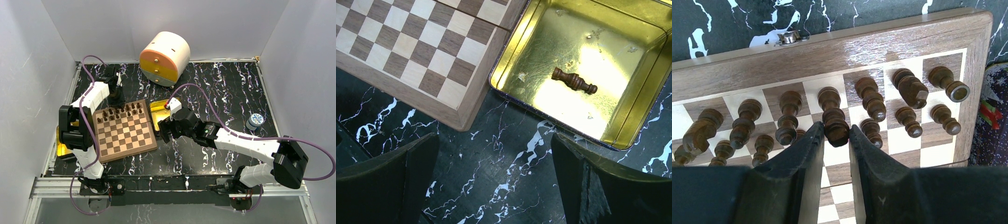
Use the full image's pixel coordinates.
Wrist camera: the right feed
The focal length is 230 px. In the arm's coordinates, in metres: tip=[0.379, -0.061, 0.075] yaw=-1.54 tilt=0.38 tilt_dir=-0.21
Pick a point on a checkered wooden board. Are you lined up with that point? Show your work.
Checkered wooden board: at (830, 57)
Where the gripper would land: (835, 128)
Gap right in the picture ≈ 0.000 m
Gap up in the picture ≈ 0.037 m
Picture right, in the arm's axes = (cos(yaw), sin(yaw)) = (cos(-1.54), sin(-1.54)) = (0.031, -1.000)
Picture up, in the arm's axes = (-sin(yaw), cos(yaw)) = (1.000, 0.031)
Move = gap right × picture right + gap up × picture up = 0.000 × (0.031, -1.000) + 0.037 × (1.000, 0.031) = (0.037, 0.001) m
Target = tip + move = (0.379, -0.061) + (0.037, 0.001) = (0.416, -0.060) m
Length of the move = √(0.037² + 0.001²) = 0.037 m
Lined up (within 0.02 m)? 0.037 ≥ 0.02, so no
